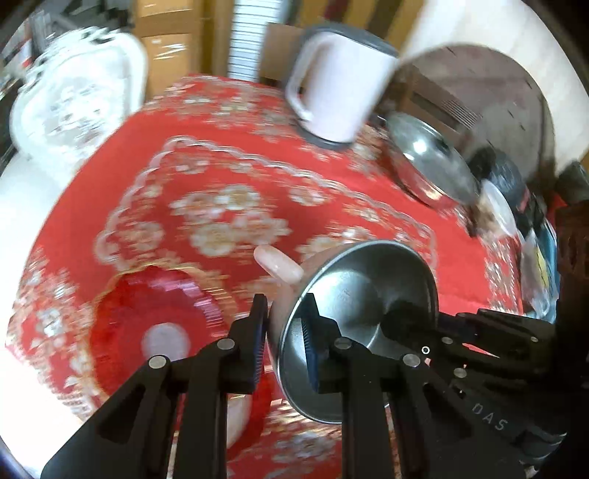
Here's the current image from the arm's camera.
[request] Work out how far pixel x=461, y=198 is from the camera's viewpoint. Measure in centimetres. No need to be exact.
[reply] 38 cm.
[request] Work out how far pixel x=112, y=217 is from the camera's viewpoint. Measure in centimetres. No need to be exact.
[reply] 28 cm.
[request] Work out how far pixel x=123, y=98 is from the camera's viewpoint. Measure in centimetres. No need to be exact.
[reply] 49 cm.
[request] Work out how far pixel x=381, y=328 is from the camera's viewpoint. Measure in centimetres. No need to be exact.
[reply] 14 cm.
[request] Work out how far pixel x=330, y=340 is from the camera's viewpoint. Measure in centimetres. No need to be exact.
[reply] 8 cm.
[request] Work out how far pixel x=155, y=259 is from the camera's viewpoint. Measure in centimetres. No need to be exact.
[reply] 27 cm.
